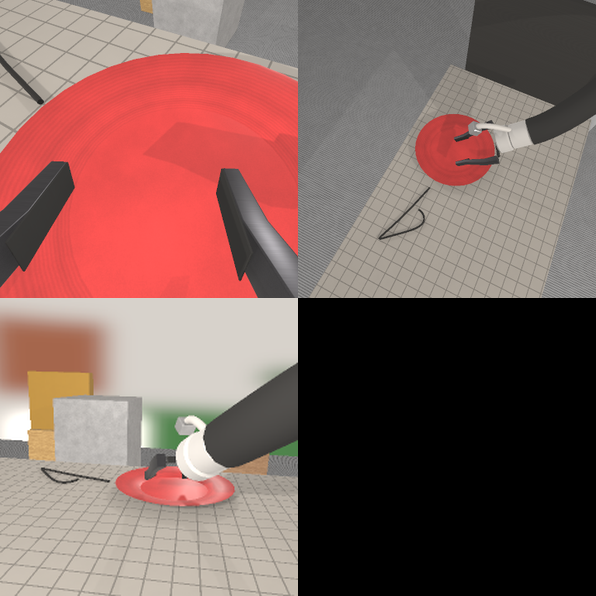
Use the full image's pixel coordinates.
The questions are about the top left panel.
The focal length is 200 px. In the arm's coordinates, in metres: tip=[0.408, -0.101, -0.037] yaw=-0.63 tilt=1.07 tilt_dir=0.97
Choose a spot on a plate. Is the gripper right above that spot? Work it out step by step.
Plate: pixel (167, 177)
Where the gripper would land if lowered straight down: (150, 194)
Offset right in the picture ≈ 0.010 m
Offset up in the picture ≈ 0.011 m
Picture right, in the arm's axes = (cos(yaw), sin(yaw)) = (cos(-0.63), sin(-0.63)) = (0.808, -0.589)
Picture up, in the arm's axes = (-sin(yaw), cos(yaw)) = (0.589, 0.808)
Move = offset right × picture right + offset up × picture up = 0.010 × (0.808, -0.589) + 0.011 × (0.589, 0.808) = (0.015, 0.003) m
Goal = tip + move = (0.408, -0.101) + (0.015, 0.003) = (0.423, -0.098) m
Distance to move = √(0.015² + 0.003²) = 0.015 m
Lined up (within 0.02 m)? 0.015 < 0.02, so yes
